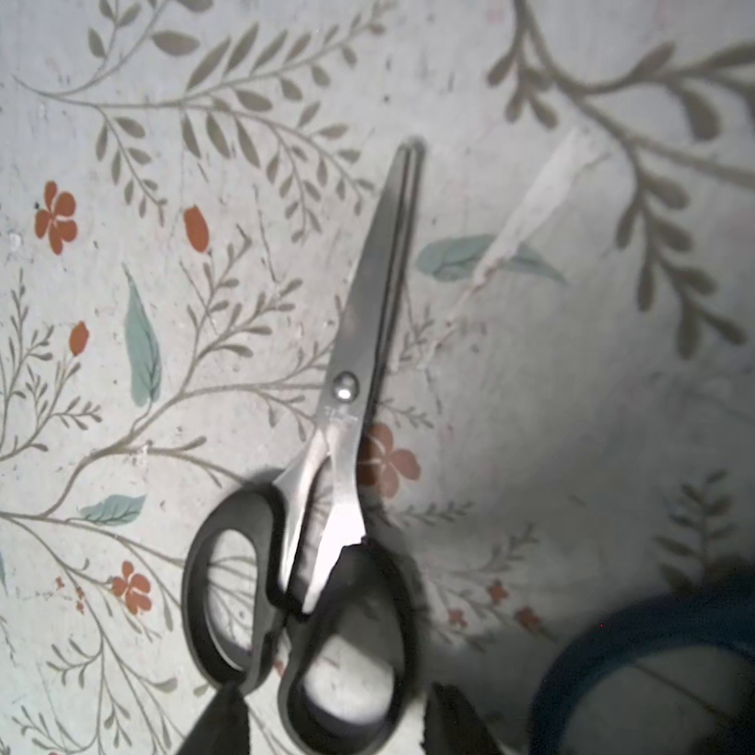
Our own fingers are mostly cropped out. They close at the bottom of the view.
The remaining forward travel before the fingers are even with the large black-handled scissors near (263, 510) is 2.5 centimeters.
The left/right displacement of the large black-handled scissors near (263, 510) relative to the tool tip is 1.8 centimeters left.
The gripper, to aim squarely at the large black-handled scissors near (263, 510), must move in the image up.
